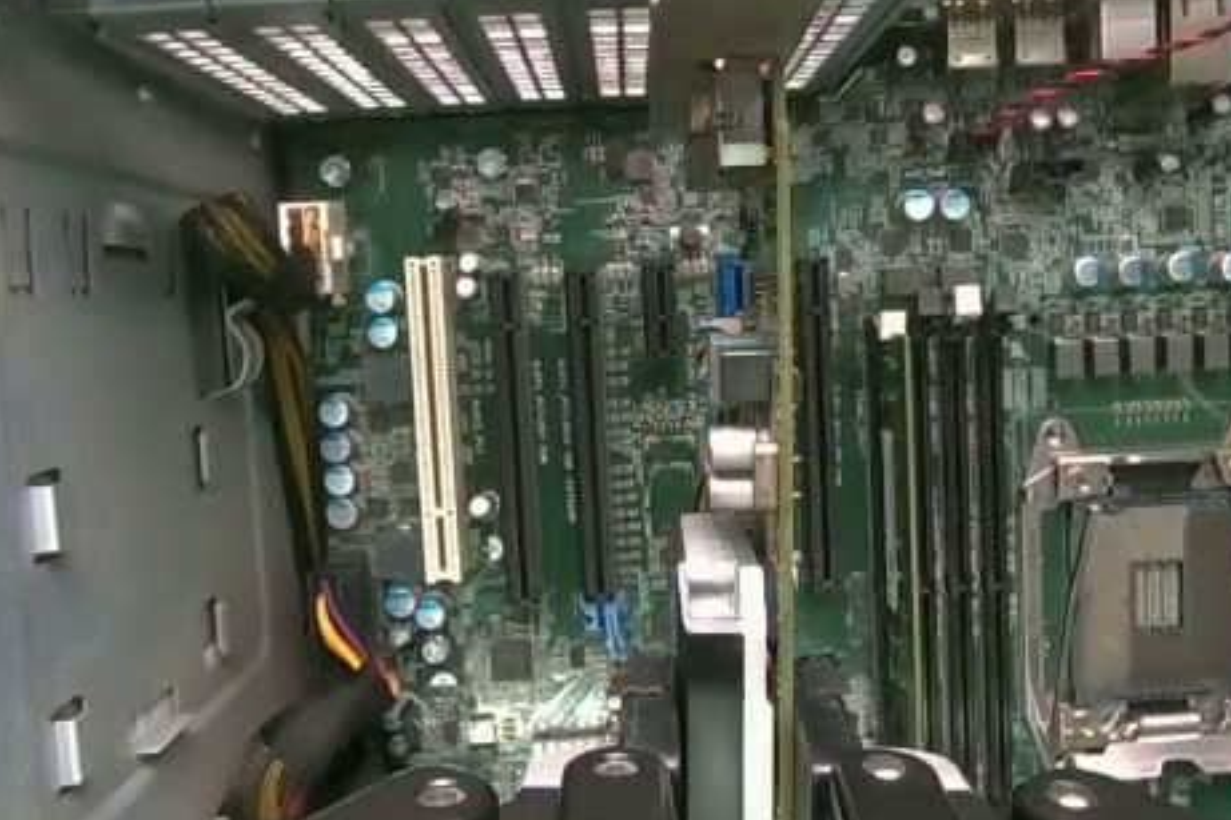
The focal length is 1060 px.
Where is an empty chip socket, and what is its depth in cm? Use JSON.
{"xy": [1157, 602], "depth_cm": 29.6}
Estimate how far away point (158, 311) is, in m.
0.21
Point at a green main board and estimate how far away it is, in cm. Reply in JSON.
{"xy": [540, 252], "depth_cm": 28.6}
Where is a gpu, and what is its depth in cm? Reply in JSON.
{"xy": [724, 629], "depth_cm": 13.2}
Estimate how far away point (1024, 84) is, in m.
0.29
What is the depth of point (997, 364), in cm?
28.5
